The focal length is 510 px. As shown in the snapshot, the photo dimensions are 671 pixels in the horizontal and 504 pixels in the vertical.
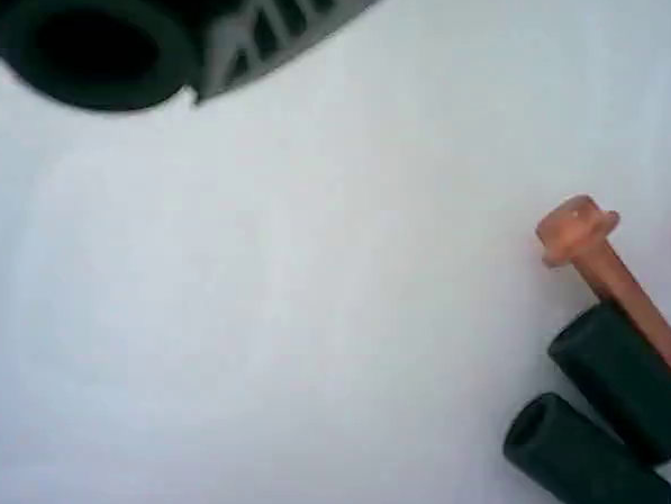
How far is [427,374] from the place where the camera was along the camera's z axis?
17.8 centimetres

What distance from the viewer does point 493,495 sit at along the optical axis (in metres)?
0.182

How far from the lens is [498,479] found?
18.2cm

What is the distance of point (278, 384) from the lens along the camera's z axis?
177 millimetres

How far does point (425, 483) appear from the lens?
0.181 metres

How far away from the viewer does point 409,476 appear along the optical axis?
0.181 meters

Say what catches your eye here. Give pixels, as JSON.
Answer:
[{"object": "held sleeve", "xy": [91, 44]}]

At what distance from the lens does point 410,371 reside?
0.583 feet
